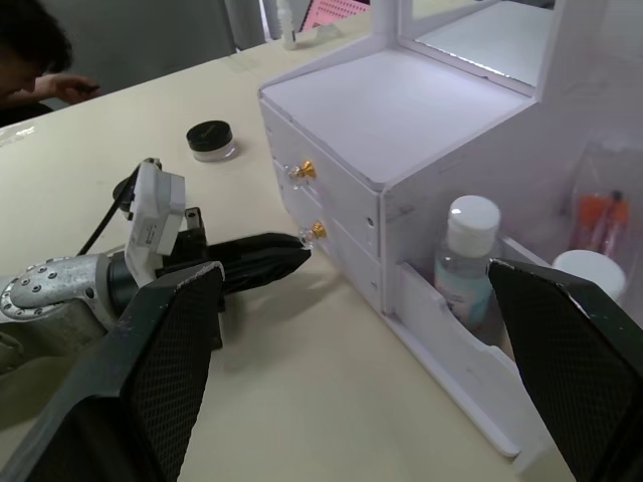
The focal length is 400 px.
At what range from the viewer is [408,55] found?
316 mm

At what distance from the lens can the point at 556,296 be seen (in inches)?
2.92

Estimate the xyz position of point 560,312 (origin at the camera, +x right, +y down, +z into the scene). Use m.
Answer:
(0.044, 0.014, 0.073)

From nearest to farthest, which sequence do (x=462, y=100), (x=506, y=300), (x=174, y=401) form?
1. (x=174, y=401)
2. (x=506, y=300)
3. (x=462, y=100)

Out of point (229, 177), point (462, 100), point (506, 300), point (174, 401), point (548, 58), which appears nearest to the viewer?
point (174, 401)

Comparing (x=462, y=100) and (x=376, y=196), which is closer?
(x=376, y=196)

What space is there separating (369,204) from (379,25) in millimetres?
187

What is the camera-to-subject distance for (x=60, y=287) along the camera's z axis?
25.1 cm

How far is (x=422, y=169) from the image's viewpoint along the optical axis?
0.657ft

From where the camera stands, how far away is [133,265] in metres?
0.23

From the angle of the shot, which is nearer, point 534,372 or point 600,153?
point 534,372

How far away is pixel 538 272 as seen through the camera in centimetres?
8.3

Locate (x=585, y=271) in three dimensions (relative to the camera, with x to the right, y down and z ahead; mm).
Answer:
(100, 13, 149)

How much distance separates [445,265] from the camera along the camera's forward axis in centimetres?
21.0

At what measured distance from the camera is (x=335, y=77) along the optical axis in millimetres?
302

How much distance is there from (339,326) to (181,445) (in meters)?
0.22

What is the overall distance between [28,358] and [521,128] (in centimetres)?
34.1

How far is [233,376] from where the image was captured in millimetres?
266

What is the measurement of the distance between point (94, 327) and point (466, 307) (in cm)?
23.5

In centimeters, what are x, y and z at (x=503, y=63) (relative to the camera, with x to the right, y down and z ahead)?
(12.4, -11.7, 26.9)

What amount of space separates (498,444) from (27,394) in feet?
1.00

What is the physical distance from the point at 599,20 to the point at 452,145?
0.10m

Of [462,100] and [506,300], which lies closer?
[506,300]
